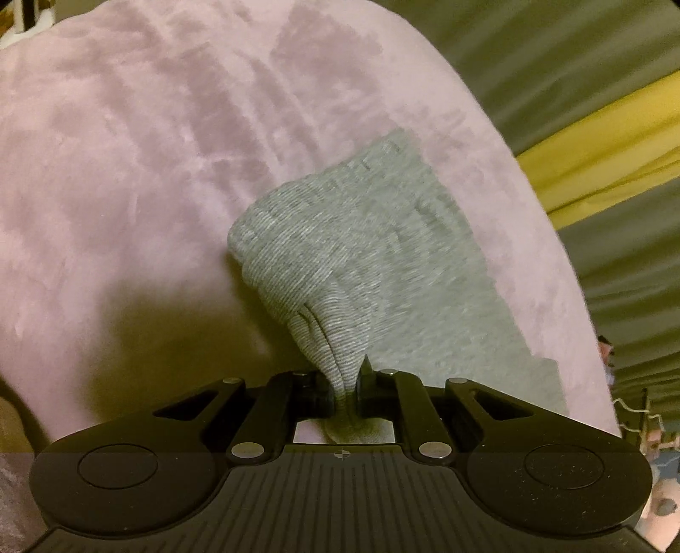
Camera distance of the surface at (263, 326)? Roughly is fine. About 8 in from the camera.
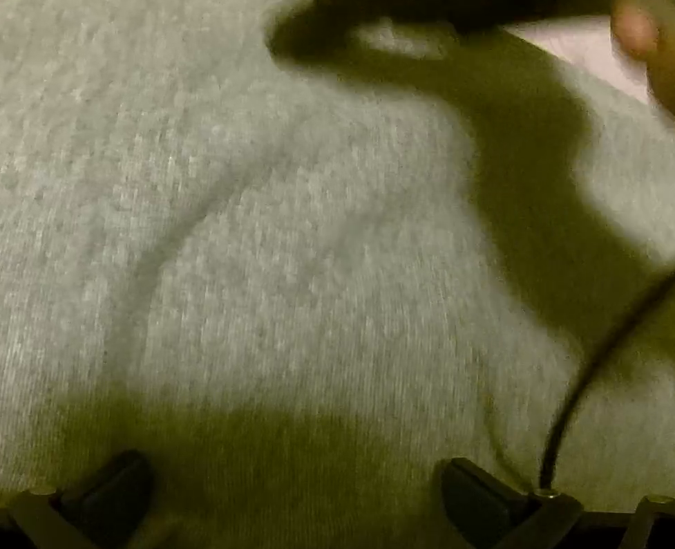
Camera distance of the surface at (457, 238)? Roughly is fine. About 8 in from the camera.
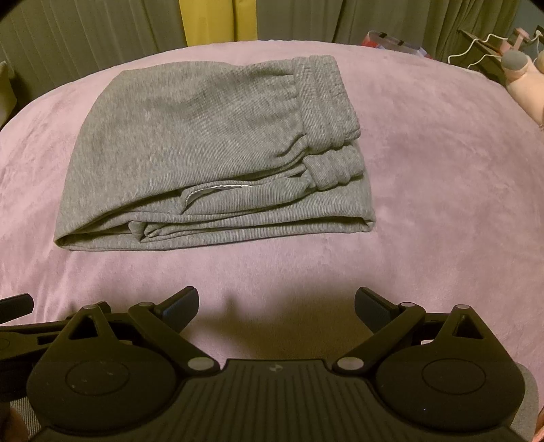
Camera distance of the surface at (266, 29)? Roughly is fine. About 37 in from the camera.
